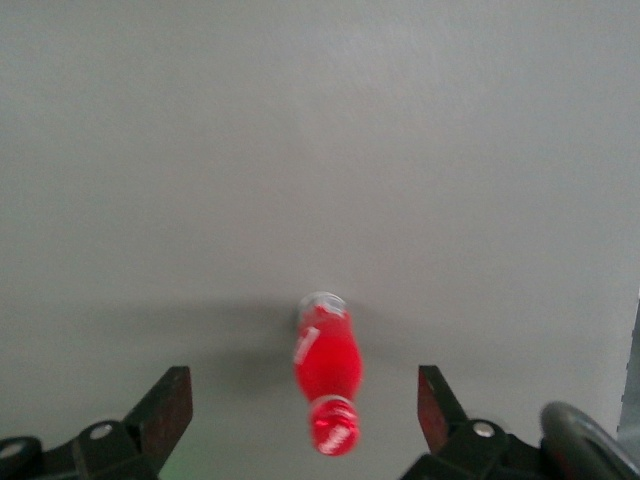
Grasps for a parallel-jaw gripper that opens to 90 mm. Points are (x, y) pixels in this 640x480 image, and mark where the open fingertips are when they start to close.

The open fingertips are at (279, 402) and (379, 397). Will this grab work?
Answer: Yes

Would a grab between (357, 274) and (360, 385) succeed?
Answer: No

